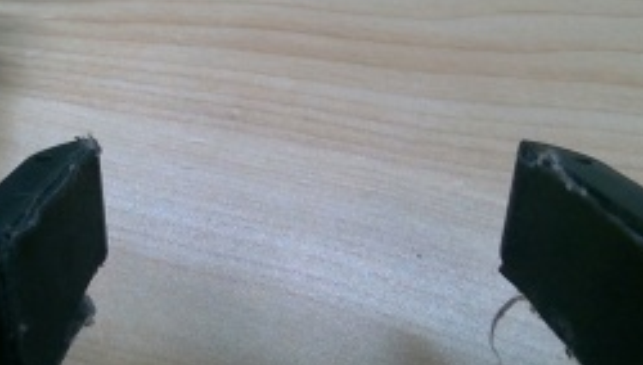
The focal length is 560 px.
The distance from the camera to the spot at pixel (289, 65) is 16 centimeters.
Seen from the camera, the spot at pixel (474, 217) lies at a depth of 14 centimeters.
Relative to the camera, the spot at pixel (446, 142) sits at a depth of 15 centimeters.
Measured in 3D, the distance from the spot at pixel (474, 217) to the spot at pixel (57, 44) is 13 centimeters.
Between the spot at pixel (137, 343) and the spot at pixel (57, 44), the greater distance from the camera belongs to the spot at pixel (57, 44).
